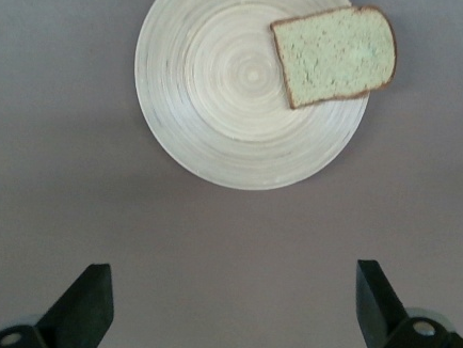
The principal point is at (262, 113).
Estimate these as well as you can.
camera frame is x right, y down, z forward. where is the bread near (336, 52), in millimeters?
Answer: [90, -74, 502]
